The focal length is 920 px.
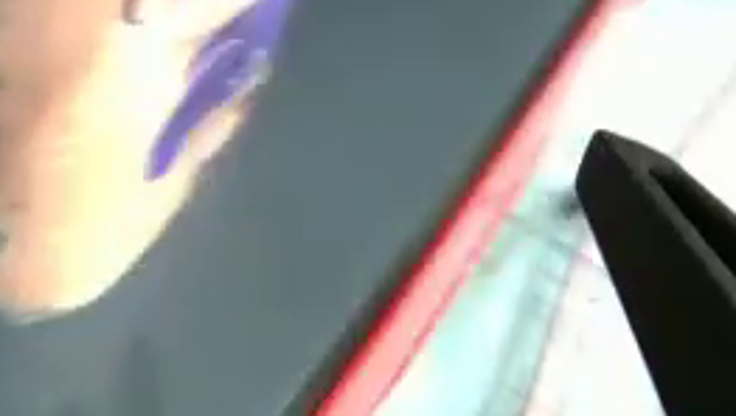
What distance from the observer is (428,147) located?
15.84 inches

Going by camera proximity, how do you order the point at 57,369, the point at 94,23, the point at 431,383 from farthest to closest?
the point at 431,383 → the point at 57,369 → the point at 94,23

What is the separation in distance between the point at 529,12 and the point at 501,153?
3.32 inches

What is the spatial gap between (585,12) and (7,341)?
0.34m

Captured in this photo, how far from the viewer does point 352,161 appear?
0.38m

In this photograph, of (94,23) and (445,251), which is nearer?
(94,23)

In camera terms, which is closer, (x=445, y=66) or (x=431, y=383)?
(x=445, y=66)

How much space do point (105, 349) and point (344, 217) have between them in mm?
111

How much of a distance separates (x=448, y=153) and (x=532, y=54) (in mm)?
81

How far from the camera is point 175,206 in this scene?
1.108ft

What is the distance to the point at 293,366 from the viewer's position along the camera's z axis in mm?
333

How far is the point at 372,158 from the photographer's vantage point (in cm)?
38.6

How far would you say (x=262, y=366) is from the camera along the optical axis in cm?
32.5

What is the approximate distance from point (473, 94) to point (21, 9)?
0.27 meters

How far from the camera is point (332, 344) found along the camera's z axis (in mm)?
349

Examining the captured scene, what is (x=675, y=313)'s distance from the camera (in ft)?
0.38

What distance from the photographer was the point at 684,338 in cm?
11.3

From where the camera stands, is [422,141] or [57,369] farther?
[422,141]

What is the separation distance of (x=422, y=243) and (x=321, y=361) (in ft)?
0.25

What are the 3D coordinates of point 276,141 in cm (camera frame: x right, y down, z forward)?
(-3.7, -2.6, 37.4)

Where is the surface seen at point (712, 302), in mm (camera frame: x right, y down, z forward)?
(35, 10, 107)

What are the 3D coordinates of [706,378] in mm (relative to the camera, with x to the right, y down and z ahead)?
(35, 18, 109)

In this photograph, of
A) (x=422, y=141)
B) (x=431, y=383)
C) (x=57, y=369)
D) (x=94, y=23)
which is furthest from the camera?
(x=431, y=383)
